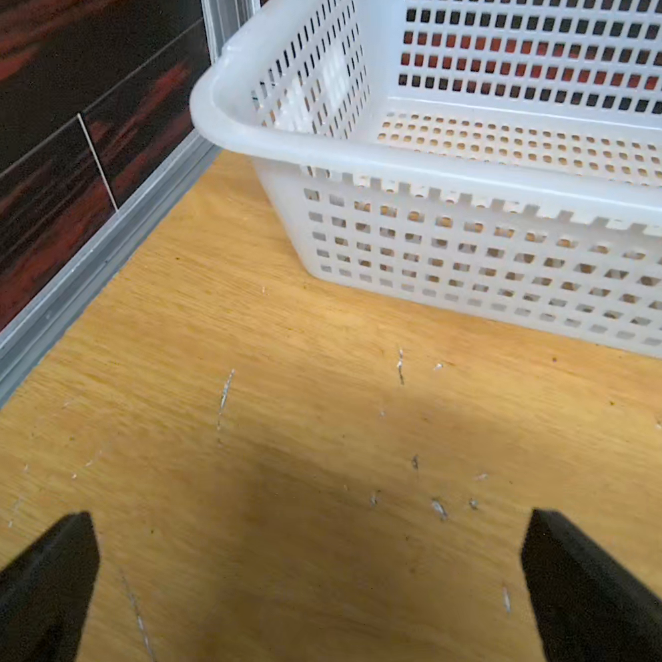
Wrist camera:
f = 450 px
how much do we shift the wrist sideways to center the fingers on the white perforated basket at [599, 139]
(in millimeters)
right by 211 millimeters
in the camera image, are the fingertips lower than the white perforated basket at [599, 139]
yes
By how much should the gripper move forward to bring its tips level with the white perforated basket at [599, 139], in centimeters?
about 26.4 centimeters
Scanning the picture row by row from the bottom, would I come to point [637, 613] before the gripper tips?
yes
